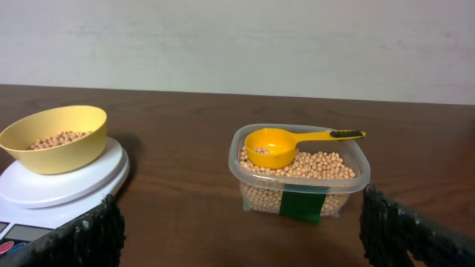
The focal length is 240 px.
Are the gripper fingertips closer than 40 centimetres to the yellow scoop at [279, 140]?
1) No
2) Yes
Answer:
2
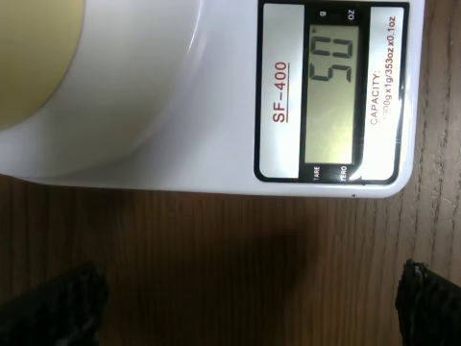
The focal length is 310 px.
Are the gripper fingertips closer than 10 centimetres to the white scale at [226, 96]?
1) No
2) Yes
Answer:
2
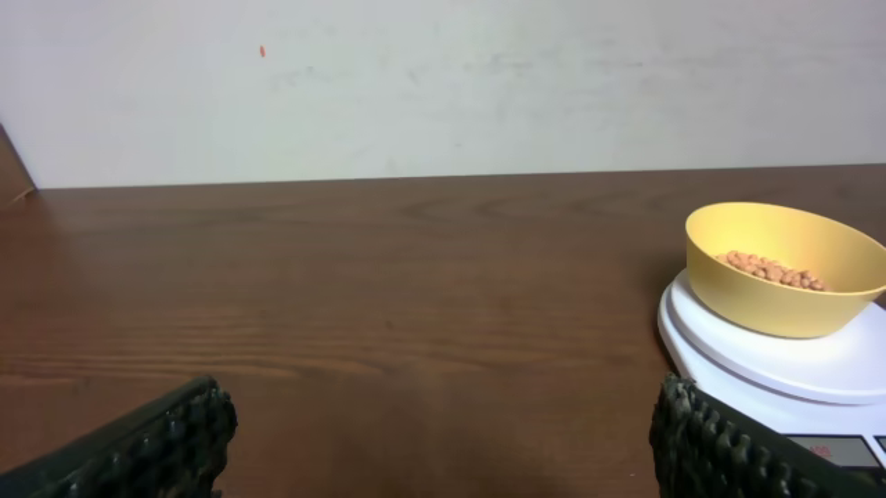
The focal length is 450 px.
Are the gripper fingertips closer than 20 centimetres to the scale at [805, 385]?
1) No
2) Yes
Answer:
1
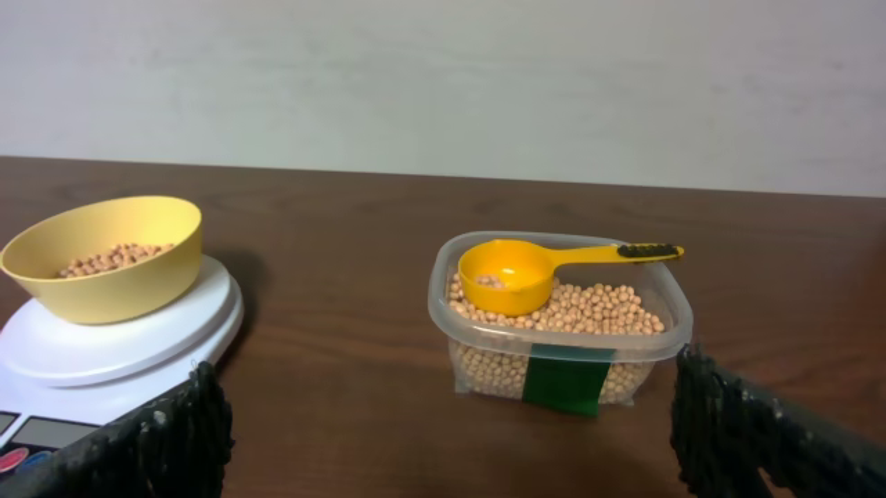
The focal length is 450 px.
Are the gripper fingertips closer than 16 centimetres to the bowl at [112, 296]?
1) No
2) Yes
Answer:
1
